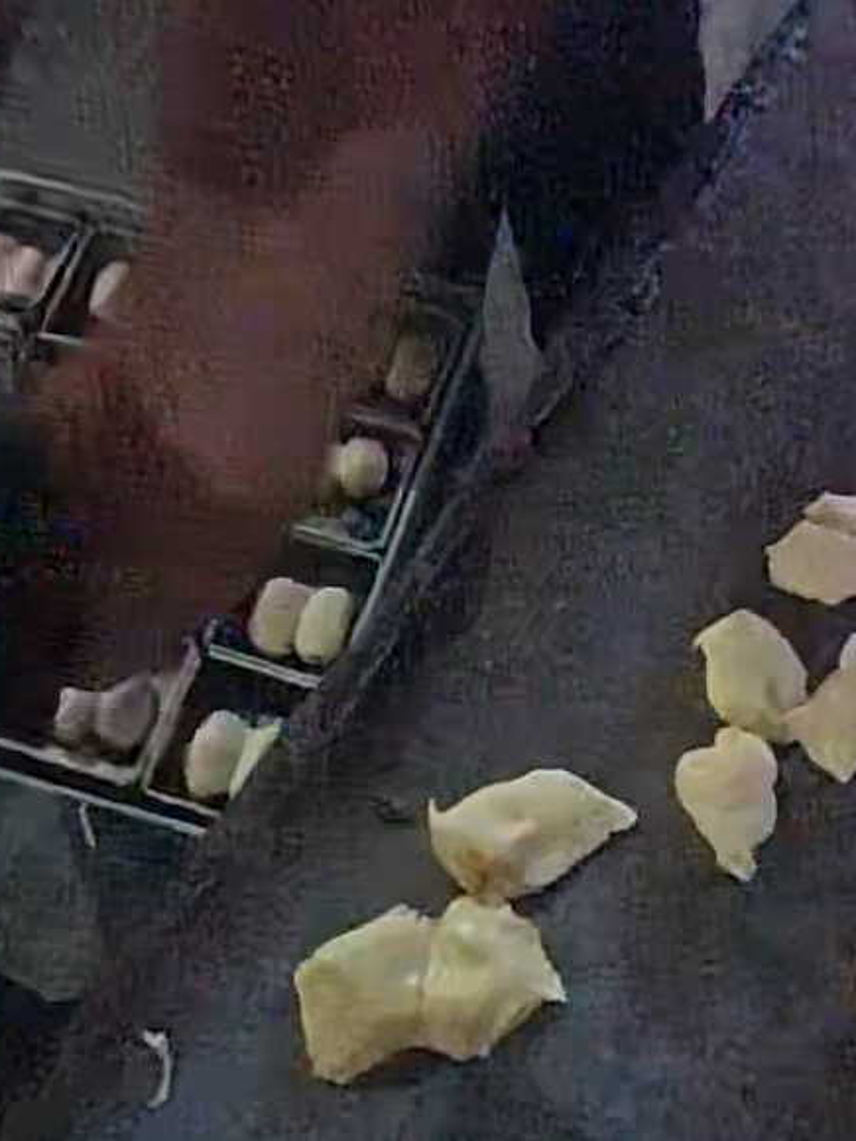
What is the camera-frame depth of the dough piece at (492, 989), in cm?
48.9
